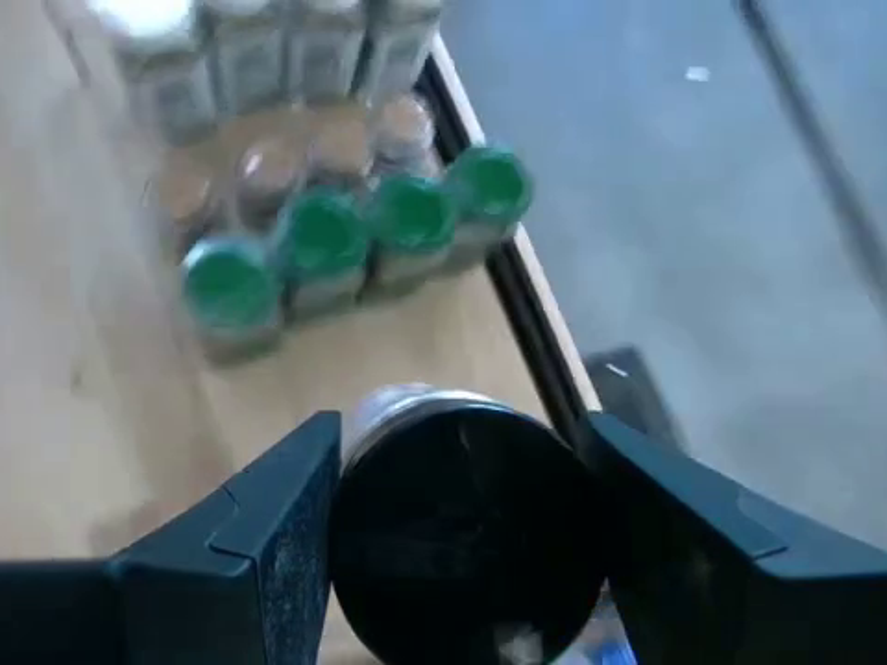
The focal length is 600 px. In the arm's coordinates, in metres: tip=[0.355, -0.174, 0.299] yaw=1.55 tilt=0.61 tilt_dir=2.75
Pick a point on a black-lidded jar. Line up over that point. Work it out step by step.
Black-lidded jar: at (462, 521)
Going straight down, the gripper lands at: (462, 435)
Error right in the image ≈ -0.006 m
Error up in the image ≈ -0.013 m
Image right, in the arm's axes = (cos(yaw), sin(yaw)) = (cos(1.55), sin(1.55)) = (0.021, 1.000)
Image up, in the arm's axes = (-sin(yaw), cos(yaw)) = (-1.000, 0.021)
Move = error right × image right + error up × image up = -0.006 × (0.021, 1.000) + (-0.013) × (-1.000, 0.021) = (0.013, -0.006) m
Target = tip + move = (0.355, -0.174) + (0.013, -0.006) = (0.368, -0.180) m
Length of the move = √(0.013² + (-0.006)²) = 0.014 m
Lined up before the move (within 0.02 m)? 0.014 < 0.02, so yes
